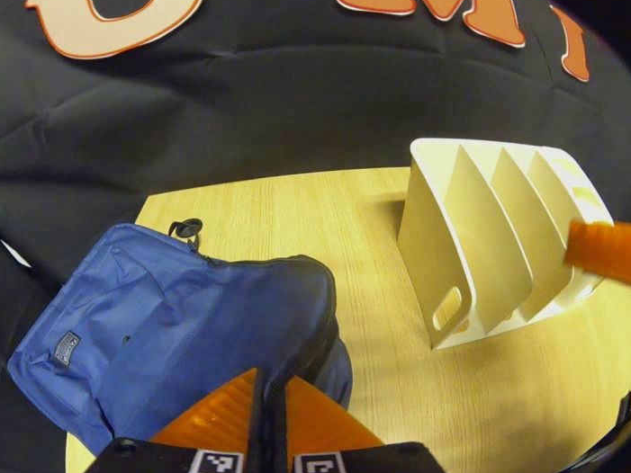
Q1. If I'm looking through this camera, how far away is the blue schoolbag near column 175, row 316? No need to be exact.
A1. 0.26 meters.

Q2. need distance the blue schoolbag near column 175, row 316 to pixel column 470, row 88
No need to be exact.
A2. 0.64 meters.

Q3. What depth would a depth sensor at the camera report for pixel column 464, row 278? No need to be exact.
A3. 0.26 meters.

